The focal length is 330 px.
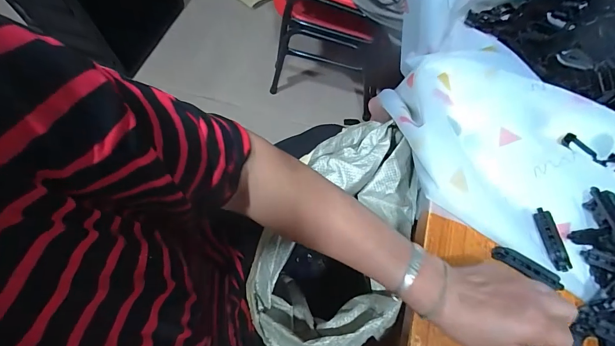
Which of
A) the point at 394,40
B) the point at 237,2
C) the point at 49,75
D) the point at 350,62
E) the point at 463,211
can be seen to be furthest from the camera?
the point at 237,2

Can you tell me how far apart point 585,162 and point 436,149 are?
0.187 metres

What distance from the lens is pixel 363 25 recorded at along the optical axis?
2.789 ft

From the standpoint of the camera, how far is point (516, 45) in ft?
1.670

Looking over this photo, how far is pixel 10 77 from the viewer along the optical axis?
163 mm

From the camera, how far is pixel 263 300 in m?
0.473

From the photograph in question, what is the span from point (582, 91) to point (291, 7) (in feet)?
2.217

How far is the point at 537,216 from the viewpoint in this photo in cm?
41.5

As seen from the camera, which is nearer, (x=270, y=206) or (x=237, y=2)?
(x=270, y=206)

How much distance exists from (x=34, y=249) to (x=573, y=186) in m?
0.541

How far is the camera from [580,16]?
0.491 m

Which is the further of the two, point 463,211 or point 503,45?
point 503,45

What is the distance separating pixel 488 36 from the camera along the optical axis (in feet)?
1.717

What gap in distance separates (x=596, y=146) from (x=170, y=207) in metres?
0.521

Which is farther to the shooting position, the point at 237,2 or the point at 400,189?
the point at 237,2

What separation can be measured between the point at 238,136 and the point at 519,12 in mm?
515

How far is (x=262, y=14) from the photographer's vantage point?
139.4cm

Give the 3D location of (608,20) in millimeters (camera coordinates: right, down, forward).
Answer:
(423, -214, 473)

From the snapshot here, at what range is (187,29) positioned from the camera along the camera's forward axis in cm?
150.1

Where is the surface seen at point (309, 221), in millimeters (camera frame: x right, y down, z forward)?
(2, 47, 320)

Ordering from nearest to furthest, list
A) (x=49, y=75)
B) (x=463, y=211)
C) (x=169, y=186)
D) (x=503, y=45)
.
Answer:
(x=49, y=75) < (x=169, y=186) < (x=463, y=211) < (x=503, y=45)

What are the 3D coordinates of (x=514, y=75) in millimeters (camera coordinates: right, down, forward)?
(283, -133, 459)

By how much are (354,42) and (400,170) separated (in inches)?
19.24
